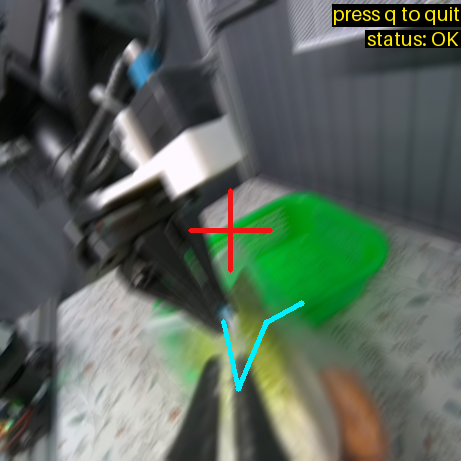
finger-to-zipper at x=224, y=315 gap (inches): 3
